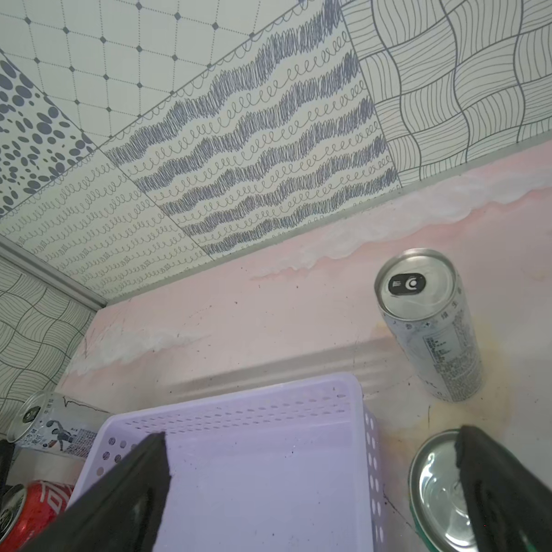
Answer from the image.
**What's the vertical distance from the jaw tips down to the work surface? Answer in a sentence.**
To bring its tips level with the work surface, the hand must descend 8.9 inches.

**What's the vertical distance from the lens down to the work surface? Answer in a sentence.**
The camera is 12.5 inches above the work surface.

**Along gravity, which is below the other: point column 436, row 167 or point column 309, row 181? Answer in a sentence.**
The one that's lower is point column 436, row 167.

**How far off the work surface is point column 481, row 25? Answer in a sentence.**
Relative to the work surface, the height of point column 481, row 25 is 5.9 inches.

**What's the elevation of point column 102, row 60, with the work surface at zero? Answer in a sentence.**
Point column 102, row 60 is 13.1 inches above the work surface.

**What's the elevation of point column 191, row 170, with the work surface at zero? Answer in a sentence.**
Measured up from the work surface, point column 191, row 170 is at 6.5 inches.

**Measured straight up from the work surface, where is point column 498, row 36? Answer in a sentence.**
Relative to the work surface, the height of point column 498, row 36 is 5.1 inches.

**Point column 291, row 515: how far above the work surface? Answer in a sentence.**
Measured up from the work surface, point column 291, row 515 is at 0.0 inches.

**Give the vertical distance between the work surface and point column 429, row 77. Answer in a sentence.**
Relative to the work surface, the height of point column 429, row 77 is 4.9 inches.

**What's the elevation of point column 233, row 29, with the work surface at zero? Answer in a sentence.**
Measured up from the work surface, point column 233, row 29 is at 11.0 inches.

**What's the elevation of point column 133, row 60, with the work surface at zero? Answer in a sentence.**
Point column 133, row 60 is 12.4 inches above the work surface.

